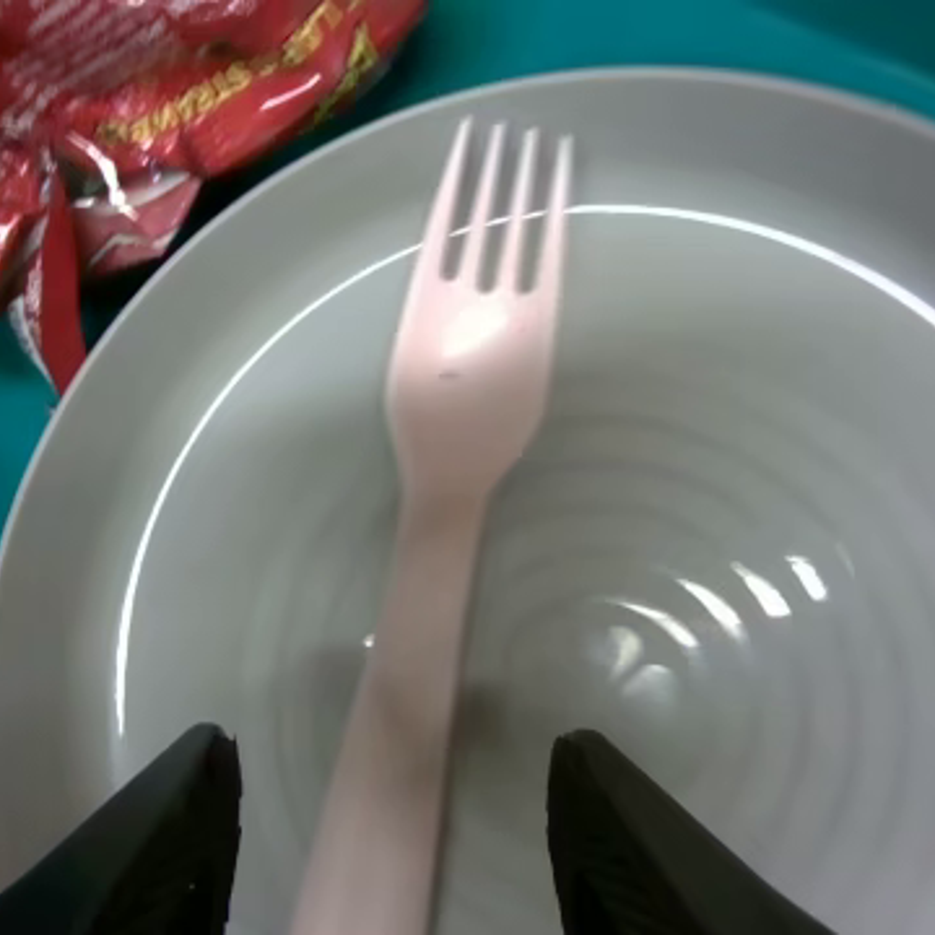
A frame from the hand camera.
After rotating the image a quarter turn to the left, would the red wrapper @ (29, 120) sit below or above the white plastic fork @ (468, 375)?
Below.
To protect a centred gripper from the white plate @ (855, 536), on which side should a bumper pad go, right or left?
Right.
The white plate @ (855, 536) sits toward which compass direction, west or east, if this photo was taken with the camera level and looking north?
East.
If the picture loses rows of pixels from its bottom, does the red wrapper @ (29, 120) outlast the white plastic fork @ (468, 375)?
Yes.
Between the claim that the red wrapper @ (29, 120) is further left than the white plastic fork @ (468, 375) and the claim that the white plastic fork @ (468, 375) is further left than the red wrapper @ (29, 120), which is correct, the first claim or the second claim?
The first claim.
